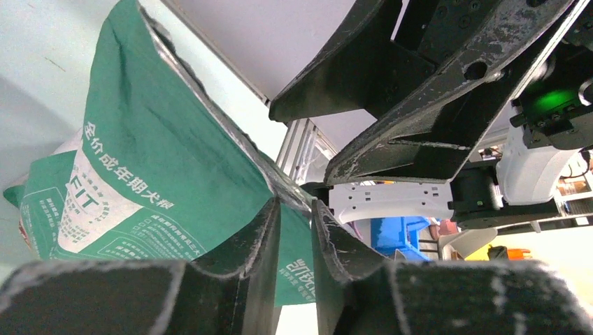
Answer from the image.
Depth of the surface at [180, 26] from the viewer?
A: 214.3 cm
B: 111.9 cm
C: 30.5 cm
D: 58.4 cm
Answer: D
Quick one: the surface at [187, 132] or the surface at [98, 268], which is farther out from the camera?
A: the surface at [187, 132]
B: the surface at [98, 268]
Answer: A
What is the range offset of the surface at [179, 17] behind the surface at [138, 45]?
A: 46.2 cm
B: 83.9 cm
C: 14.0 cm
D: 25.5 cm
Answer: A
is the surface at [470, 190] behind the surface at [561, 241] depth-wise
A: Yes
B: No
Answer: B
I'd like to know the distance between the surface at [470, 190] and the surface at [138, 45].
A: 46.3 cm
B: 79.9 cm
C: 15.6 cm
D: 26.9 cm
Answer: A
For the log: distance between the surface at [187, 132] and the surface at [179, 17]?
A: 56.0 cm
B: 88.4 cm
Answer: A
